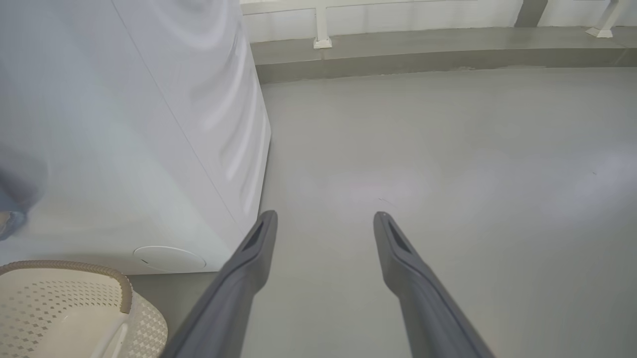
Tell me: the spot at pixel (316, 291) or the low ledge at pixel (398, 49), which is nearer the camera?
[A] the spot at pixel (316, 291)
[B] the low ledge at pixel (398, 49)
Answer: [A]
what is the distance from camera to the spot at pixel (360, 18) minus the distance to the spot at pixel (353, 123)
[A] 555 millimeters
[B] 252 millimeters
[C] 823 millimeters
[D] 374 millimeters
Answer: [B]
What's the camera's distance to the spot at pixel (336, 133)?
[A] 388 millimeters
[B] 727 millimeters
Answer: [B]
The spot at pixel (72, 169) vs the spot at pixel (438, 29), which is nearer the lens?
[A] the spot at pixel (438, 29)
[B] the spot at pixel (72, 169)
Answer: [B]
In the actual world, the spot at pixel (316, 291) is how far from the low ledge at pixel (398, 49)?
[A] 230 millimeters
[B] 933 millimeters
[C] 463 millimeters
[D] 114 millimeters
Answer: [B]
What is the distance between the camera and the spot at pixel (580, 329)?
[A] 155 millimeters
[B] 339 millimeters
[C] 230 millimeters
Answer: [B]
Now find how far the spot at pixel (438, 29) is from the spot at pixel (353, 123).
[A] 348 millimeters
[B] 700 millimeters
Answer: [B]
